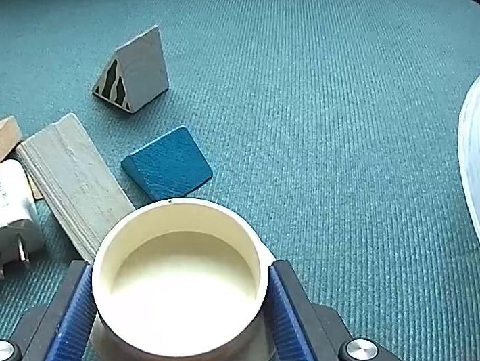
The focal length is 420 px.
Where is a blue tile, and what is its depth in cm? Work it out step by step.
Position in the image: (172, 166)
Opposite edges: (139, 185), (199, 149)
Size in pixels = sqrt((199 - 139)^2 + (185 - 149)^2) = 70 px
Real size: about 3.1 cm
Depth = focal length * real size / size in pixels = 420 * 3.1 / 70 = 18.6 cm
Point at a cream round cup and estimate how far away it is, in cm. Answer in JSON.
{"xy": [179, 276], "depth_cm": 11.9}
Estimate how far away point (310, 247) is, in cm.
15.5
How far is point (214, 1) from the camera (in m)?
0.325
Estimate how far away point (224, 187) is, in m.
0.184
